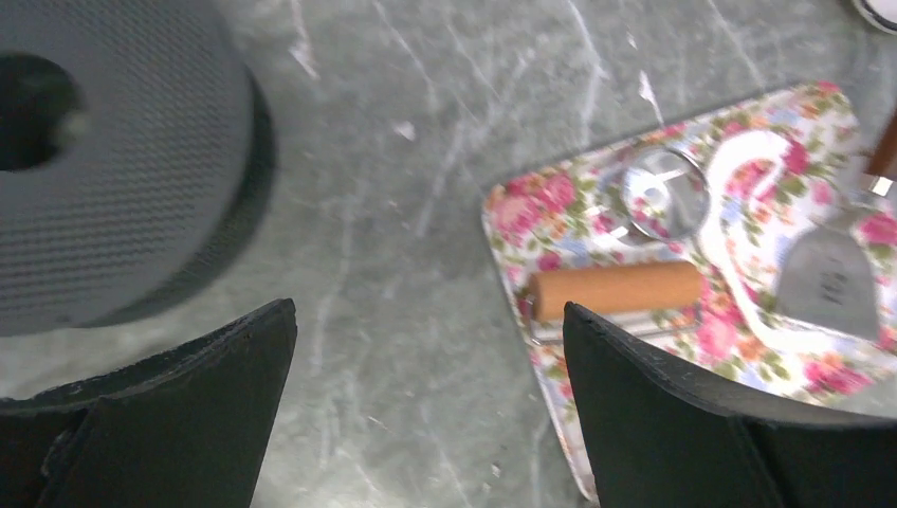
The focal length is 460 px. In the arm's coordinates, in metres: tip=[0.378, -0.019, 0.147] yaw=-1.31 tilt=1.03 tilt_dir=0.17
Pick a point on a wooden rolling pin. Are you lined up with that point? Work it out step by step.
Wooden rolling pin: pixel (652, 286)
Going straight down, the gripper lands at: (401, 313)
Gap right in the image: about 0.150 m
Gap up in the image: about 0.018 m
Image right, in the arm's axes = (cos(yaw), sin(yaw)) = (cos(-1.31), sin(-1.31)) = (0.258, -0.966)
Image up, in the arm's axes = (-sin(yaw), cos(yaw)) = (0.966, 0.258)
Move = gap right * image right + gap up * image up = 0.150 * (0.258, -0.966) + 0.018 * (0.966, 0.258) = (0.056, -0.140) m
Target = tip + move = (0.378, -0.019) + (0.056, -0.140) = (0.434, -0.159) m
Length of the move = sqrt(0.056^2 + (-0.140)^2) = 0.151 m
Lined up (within 0.02 m)? 0.151 >= 0.02, so no
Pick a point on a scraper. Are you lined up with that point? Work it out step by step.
Scraper: pixel (826, 296)
Going straight down, the gripper lands at: (401, 313)
Gap right in the image: about 0.307 m
Gap up in the image: about 0.016 m
Image right, in the arm's axes = (cos(yaw), sin(yaw)) = (cos(-1.31), sin(-1.31)) = (0.258, -0.966)
Image up, in the arm's axes = (-sin(yaw), cos(yaw)) = (0.966, 0.258)
Move = gap right * image right + gap up * image up = 0.307 * (0.258, -0.966) + 0.016 * (0.966, 0.258) = (0.095, -0.292) m
Target = tip + move = (0.378, -0.019) + (0.095, -0.292) = (0.473, -0.311) m
Length of the move = sqrt(0.095^2 + (-0.292)^2) = 0.307 m
Lined up (within 0.02 m)? 0.307 >= 0.02, so no
